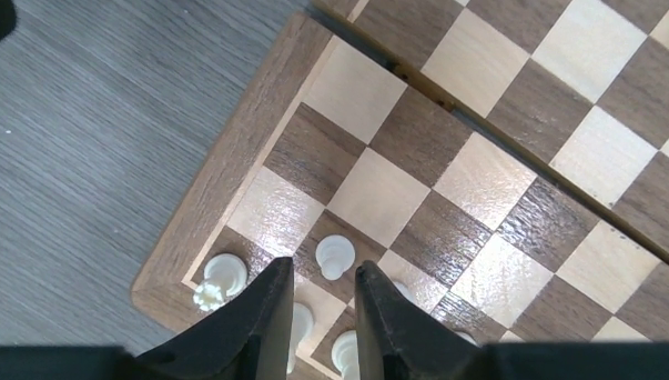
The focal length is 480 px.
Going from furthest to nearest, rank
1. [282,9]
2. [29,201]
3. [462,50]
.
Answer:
[29,201] > [282,9] > [462,50]

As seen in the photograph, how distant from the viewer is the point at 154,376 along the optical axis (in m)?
0.041

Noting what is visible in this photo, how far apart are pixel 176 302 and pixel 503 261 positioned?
0.138 meters

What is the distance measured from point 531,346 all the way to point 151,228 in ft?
0.719

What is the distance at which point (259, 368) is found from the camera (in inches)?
3.06

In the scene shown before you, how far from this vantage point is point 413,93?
0.183 m

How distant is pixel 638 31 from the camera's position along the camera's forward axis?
0.177 m

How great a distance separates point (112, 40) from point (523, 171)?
184 mm

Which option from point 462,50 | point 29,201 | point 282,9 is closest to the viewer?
point 462,50

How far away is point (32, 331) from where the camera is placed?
9.48 inches

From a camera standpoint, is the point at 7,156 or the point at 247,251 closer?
the point at 247,251

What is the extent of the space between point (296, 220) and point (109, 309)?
116mm

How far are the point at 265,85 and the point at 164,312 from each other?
0.107 meters

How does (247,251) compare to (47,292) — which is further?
(47,292)

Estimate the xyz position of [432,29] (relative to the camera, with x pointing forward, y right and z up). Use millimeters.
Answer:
(181, 36, 59)

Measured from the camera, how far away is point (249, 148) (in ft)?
0.627

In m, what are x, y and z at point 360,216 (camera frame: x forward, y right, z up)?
(0.193, 0.010, -0.011)

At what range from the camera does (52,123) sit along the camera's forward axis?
222 mm

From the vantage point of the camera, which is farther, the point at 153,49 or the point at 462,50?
the point at 153,49

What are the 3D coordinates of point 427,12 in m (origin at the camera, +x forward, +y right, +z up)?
(0.180, 0.034, 0.065)

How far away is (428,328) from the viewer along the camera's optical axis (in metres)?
0.088

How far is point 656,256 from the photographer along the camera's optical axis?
0.191 metres

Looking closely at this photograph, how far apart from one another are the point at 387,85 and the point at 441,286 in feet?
0.273
